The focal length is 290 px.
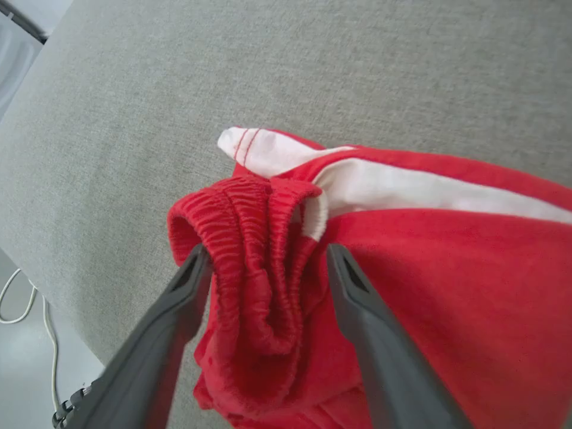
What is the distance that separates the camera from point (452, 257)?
11.4cm

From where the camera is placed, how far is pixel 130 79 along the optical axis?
258mm

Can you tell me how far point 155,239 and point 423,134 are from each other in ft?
0.58

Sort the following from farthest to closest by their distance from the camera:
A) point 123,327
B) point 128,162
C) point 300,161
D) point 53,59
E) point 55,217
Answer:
point 53,59
point 55,217
point 128,162
point 123,327
point 300,161

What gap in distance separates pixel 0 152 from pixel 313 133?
443mm

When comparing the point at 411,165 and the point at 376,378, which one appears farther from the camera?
the point at 411,165

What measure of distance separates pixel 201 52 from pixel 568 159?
9.43 inches

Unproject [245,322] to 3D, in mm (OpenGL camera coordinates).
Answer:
(-15, -39, -105)

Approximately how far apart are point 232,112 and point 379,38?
3.98 inches

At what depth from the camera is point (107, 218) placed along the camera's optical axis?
0.751ft

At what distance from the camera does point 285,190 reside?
115mm

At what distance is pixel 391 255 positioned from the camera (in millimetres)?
119

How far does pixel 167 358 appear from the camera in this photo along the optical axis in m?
0.07

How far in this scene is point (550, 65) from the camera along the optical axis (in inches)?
5.43

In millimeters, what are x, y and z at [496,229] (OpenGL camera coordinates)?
(78, -6, -112)

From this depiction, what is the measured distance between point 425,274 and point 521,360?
42 mm

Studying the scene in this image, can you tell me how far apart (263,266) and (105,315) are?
6.98 inches

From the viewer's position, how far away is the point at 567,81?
133mm

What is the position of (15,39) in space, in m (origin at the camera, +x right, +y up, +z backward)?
(-1.221, 0.795, -1.204)

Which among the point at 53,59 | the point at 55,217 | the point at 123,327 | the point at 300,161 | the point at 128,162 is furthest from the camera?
the point at 53,59

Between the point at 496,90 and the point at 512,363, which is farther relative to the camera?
the point at 496,90

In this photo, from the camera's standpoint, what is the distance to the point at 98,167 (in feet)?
0.81
